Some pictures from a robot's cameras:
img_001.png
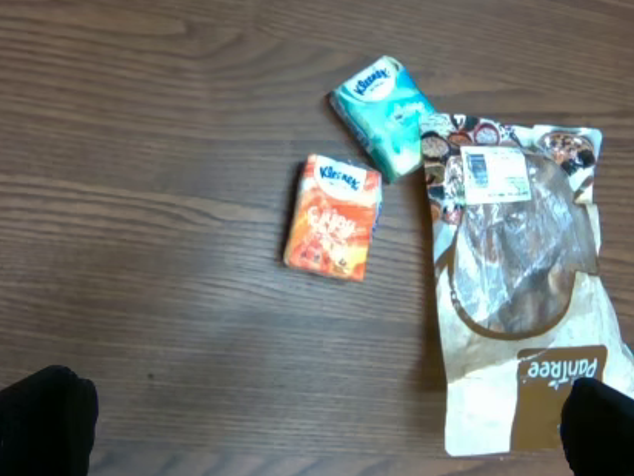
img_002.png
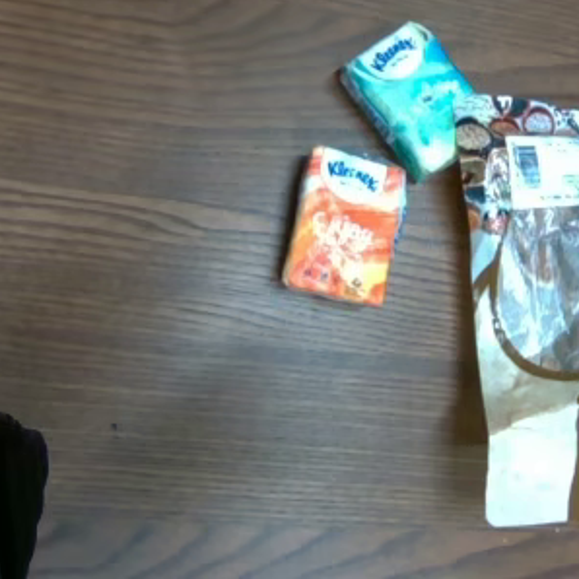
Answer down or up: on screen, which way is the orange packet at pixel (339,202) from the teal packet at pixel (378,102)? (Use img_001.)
down
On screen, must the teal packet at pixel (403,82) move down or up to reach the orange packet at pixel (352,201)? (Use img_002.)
down
